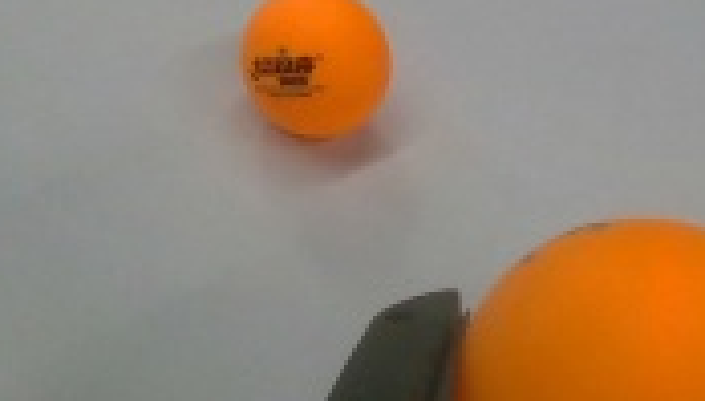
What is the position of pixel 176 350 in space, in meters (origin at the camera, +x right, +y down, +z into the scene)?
(-0.040, 0.036, 0.218)

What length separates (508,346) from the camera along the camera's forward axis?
7.5 cm

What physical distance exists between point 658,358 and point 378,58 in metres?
0.188

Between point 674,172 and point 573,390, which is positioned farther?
point 674,172

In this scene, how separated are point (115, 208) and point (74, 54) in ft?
0.180

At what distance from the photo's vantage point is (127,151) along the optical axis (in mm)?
254

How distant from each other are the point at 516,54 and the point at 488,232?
78mm

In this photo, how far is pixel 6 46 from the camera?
271 millimetres

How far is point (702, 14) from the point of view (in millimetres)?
334

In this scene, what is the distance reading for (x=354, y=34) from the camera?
242mm

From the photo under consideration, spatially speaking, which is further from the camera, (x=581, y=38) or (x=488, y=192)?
(x=581, y=38)

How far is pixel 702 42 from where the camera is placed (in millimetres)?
323

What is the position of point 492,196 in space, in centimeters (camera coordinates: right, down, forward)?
(4.2, -0.1, 26.1)

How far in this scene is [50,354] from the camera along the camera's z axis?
0.703 ft

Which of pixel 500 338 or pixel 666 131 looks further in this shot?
pixel 666 131

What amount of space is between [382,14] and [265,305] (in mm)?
120

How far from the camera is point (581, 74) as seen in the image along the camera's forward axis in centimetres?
30.0

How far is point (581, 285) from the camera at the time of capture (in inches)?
2.86

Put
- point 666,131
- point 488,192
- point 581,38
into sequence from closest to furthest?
point 488,192
point 666,131
point 581,38

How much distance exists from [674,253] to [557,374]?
0.050 ft

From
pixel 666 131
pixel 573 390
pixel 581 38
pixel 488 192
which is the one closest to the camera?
pixel 573 390

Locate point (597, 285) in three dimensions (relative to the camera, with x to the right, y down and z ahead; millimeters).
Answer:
(21, 7, 72)
